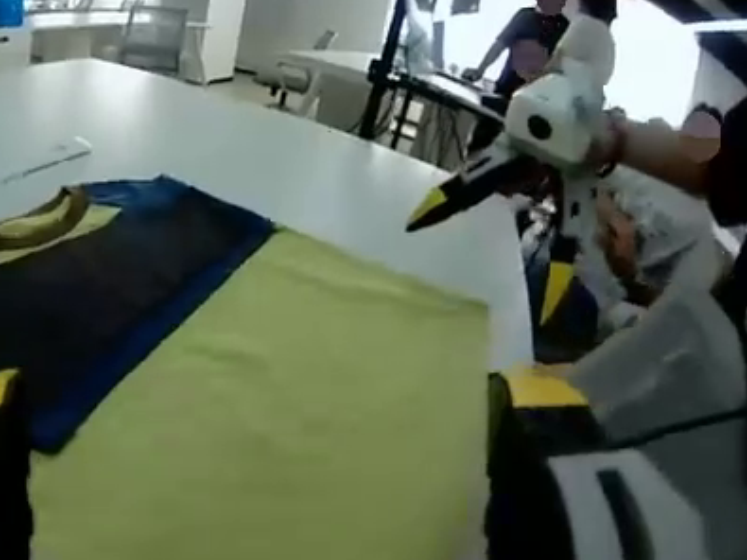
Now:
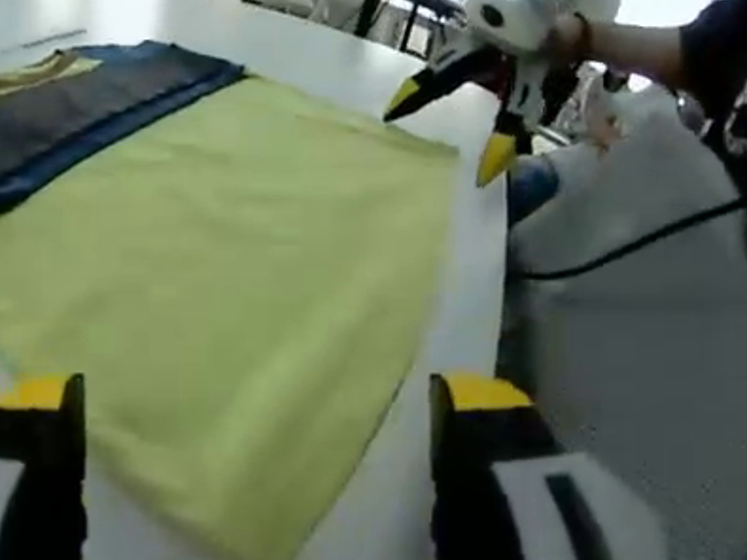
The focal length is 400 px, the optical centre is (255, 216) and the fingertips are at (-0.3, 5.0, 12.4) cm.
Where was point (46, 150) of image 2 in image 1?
[77, 367]
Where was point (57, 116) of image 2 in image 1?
[81, 308]
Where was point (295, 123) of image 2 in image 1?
[332, 298]
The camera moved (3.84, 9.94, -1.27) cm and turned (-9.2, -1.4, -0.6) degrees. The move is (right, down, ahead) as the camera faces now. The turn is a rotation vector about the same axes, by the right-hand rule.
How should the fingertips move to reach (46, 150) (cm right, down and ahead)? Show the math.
Same point in image 1: (77, 367)
Lens distortion: too large to triangulate
Depth ≈ 24.4 cm
Right of the camera ≈ -14.3 cm
Down from the camera ≈ -4.5 cm
Offset = (right, down, depth) - fingertips = (-14.3, -4.5, 24.4) - (-0.3, 5.0, 12.4) = (-14.0, -9.5, 12.0) cm
Would the fingertips close on that exact spot? no
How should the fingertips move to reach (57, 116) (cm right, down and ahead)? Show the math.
Same point in image 1: (81, 308)
Lens distortion: too large to triangulate
Depth ≈ 28.0 cm
Right of the camera ≈ -15.6 cm
Down from the camera ≈ -7.9 cm
Offset = (right, down, depth) - fingertips = (-15.6, -7.9, 28.0) - (-0.3, 5.0, 12.4) = (-15.3, -12.9, 15.6) cm
Would the fingertips close on that exact spot? no
